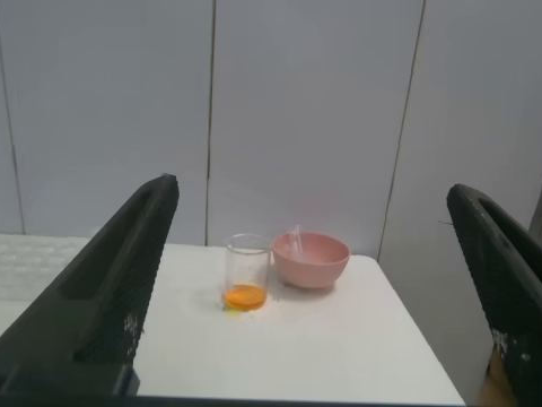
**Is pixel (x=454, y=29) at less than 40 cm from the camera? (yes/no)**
no

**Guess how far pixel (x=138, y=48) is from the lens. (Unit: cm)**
71.1

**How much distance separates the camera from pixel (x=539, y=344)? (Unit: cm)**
7.5

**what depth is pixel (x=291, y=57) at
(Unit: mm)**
718

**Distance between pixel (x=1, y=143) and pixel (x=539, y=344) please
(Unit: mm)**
936

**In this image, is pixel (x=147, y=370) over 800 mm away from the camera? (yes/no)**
no

